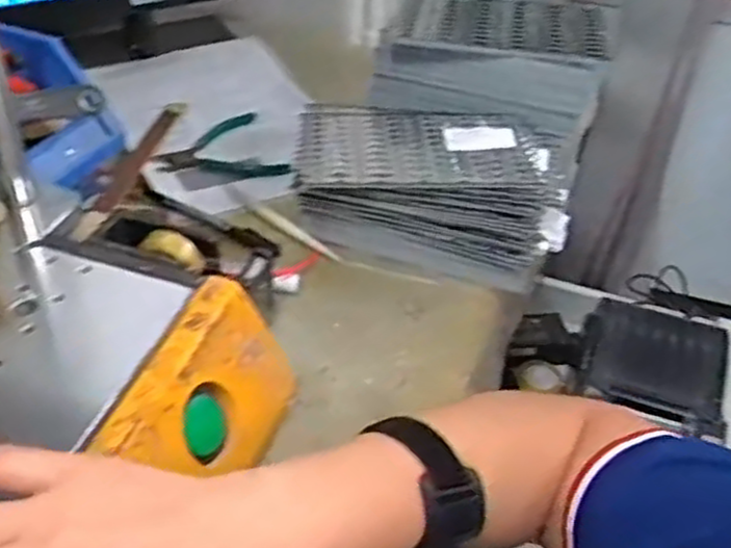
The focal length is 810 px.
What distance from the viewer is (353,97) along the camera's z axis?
1071 mm

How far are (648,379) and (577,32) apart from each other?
0.316 metres

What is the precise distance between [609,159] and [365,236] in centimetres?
58.9

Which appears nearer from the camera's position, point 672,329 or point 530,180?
point 530,180

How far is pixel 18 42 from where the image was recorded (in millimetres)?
711

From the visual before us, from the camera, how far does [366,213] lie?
2.180 feet

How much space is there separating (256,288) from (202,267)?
4.5 centimetres

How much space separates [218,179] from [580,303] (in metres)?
0.416

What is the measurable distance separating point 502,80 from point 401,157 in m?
0.129

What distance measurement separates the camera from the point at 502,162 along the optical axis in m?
0.664

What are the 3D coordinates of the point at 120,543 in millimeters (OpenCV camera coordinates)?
(-85, 93, 279)

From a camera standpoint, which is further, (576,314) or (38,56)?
(576,314)

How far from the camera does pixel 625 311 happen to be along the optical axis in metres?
0.799

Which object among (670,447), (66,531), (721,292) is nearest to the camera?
(66,531)

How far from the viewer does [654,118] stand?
1.055 meters

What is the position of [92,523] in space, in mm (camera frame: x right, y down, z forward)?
(-95, 87, 280)

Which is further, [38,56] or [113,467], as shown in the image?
[38,56]

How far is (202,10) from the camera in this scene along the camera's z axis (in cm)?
103.9

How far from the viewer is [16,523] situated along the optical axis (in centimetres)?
28.0

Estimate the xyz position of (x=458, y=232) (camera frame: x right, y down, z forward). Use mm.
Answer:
(73, -33, 645)

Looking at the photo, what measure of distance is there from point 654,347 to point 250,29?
63.2 centimetres

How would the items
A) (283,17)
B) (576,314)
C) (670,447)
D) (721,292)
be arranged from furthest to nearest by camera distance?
(721,292)
(283,17)
(576,314)
(670,447)

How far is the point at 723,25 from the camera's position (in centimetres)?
136.2
